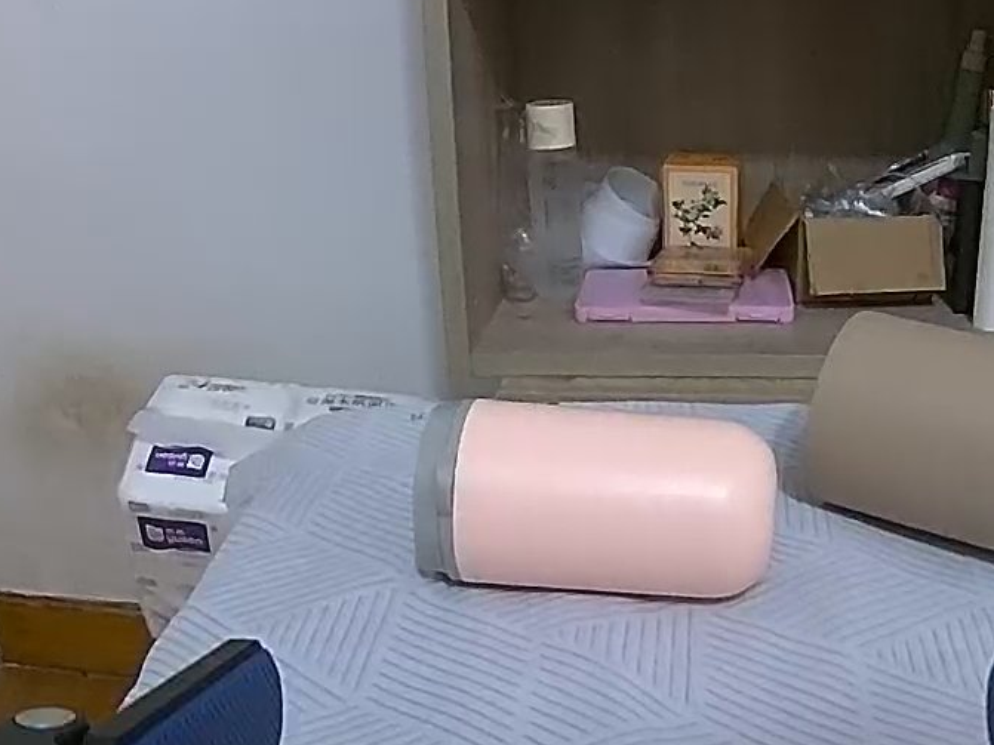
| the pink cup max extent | 11 centimetres |
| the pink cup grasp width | 6 centimetres |
